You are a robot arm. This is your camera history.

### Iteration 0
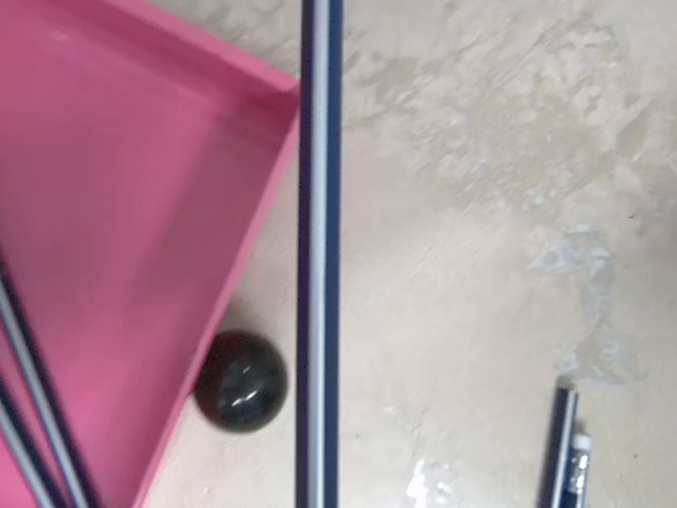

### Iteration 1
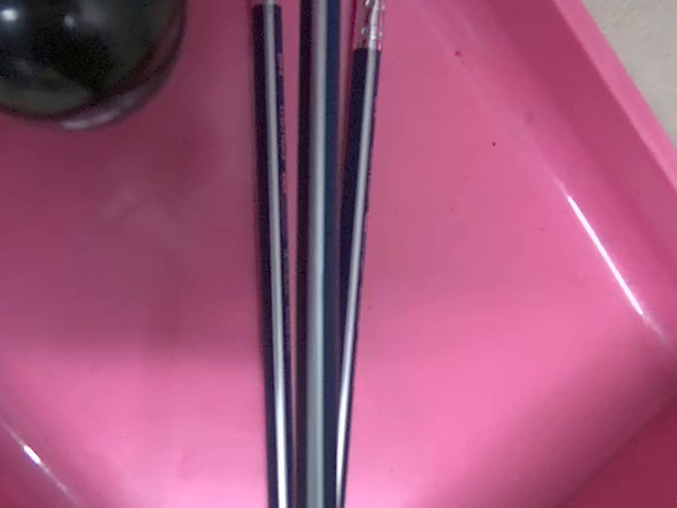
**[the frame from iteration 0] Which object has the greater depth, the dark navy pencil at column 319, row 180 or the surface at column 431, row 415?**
surface at column 431, row 415


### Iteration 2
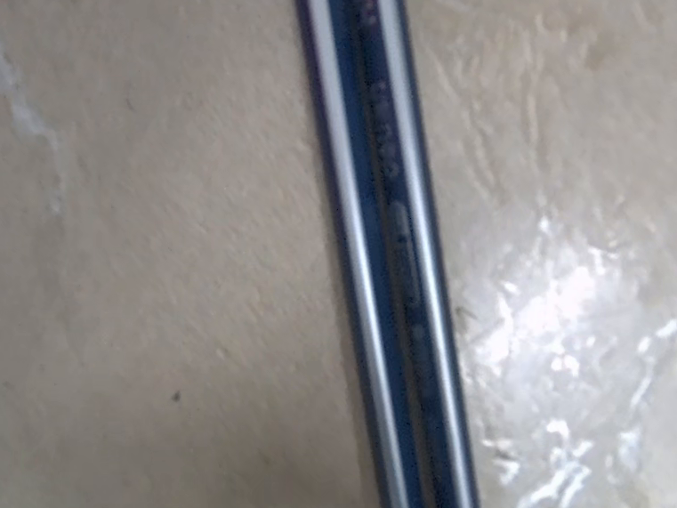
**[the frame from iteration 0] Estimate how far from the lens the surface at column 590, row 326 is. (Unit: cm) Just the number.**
21.9

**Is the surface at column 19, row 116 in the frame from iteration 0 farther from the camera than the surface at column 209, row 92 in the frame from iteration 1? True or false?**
True

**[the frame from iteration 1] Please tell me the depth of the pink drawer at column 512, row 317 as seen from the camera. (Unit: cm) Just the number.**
17.0

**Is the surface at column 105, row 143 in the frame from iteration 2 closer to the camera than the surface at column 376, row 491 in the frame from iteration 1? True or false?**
True

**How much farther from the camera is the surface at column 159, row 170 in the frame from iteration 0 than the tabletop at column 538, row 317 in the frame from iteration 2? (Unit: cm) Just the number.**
11.7

